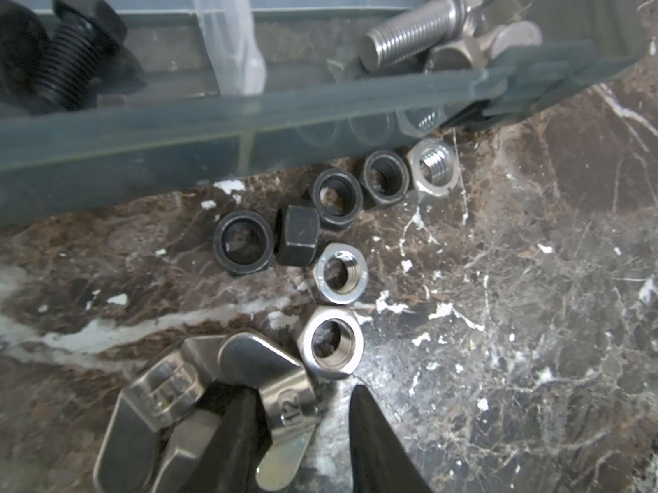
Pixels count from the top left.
Find the distance between the silver hex nut at <331, 341> and the camera.
Answer: 10.9 centimetres
How far off is the box wall at <125, 141> from whoever took this picture?
Answer: 5.0 centimetres
camera to the surface at <118, 216> longer than camera to the surface at <478, 172>?
Answer: Nope
I'd like the distance from the camera to the surface at <515, 290>.
Answer: 14.6 centimetres
Distance between the silver wing nut at <282, 406> and the box wall at <125, 141> please
Answer: 7.9 centimetres
